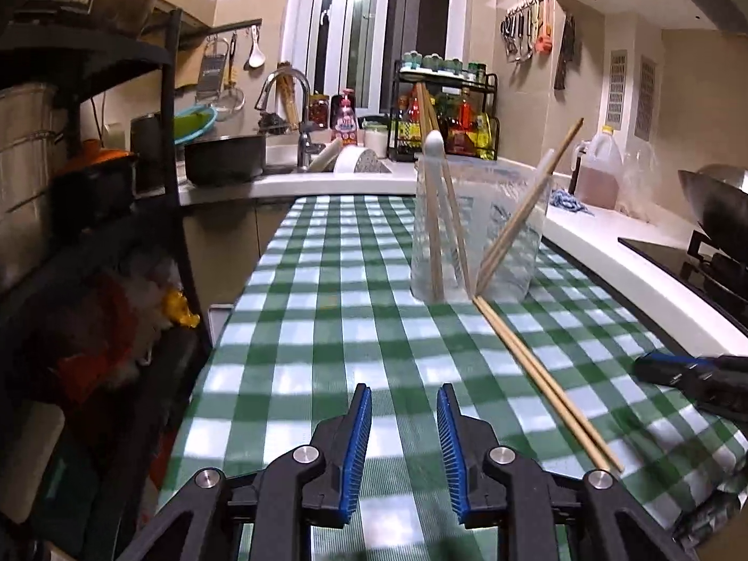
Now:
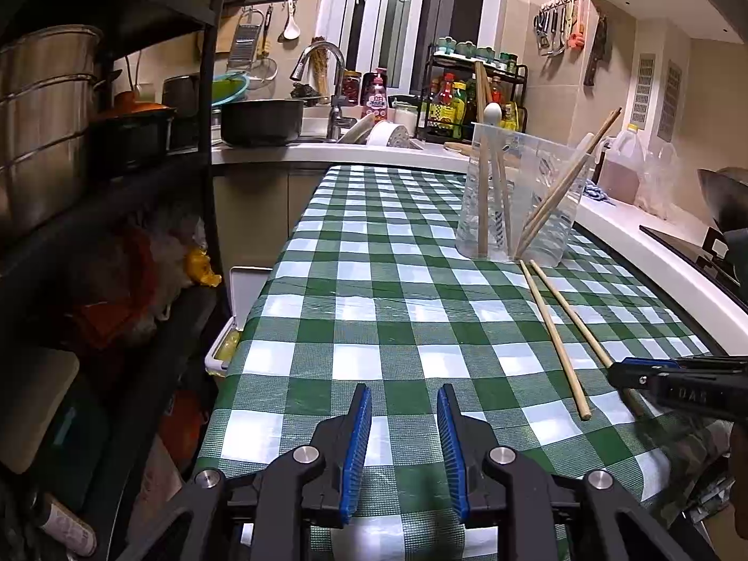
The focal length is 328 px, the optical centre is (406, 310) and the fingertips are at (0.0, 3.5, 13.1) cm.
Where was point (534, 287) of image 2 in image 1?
[494, 331]
